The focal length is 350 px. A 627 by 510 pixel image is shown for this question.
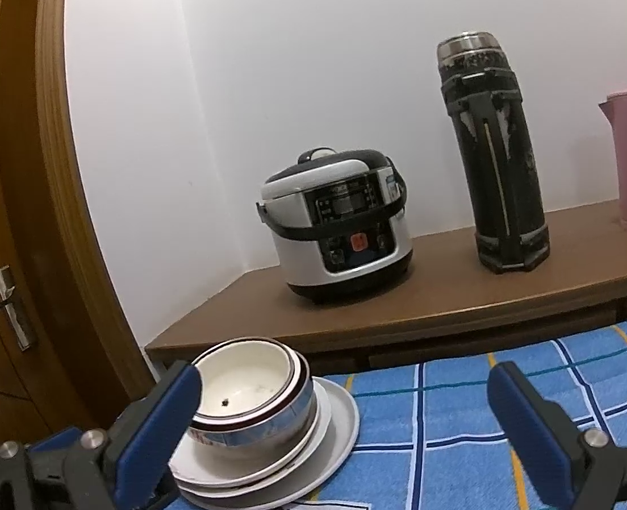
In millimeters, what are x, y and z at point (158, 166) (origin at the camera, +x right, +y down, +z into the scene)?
(-322, -182, 653)

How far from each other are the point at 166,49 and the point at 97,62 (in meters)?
0.24

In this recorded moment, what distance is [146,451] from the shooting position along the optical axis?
7.2 cm

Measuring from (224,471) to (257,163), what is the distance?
27.65 inches

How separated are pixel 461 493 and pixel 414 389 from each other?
0.463 ft

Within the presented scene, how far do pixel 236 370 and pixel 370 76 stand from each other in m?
0.65

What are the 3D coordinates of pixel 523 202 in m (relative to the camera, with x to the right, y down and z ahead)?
(0.272, -0.071, 0.391)

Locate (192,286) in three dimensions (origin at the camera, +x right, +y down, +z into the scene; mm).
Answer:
(-253, 65, 697)

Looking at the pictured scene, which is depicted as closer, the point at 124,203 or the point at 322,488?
the point at 322,488

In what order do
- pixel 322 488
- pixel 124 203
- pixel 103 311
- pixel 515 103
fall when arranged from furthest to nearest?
1. pixel 124 203
2. pixel 103 311
3. pixel 515 103
4. pixel 322 488

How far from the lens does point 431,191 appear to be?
72.0cm

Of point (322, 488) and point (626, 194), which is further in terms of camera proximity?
point (626, 194)

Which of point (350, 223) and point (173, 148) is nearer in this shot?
point (350, 223)

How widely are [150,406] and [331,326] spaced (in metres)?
0.36

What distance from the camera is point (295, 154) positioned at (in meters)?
0.79

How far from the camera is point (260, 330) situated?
483 mm

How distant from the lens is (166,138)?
0.69 meters

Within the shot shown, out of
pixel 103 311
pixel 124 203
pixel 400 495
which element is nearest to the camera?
pixel 400 495

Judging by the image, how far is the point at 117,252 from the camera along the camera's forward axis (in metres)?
0.53

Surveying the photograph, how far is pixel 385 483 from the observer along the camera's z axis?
0.729 feet

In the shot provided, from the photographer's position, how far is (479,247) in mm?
480

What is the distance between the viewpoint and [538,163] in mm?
624

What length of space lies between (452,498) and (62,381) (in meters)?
0.69
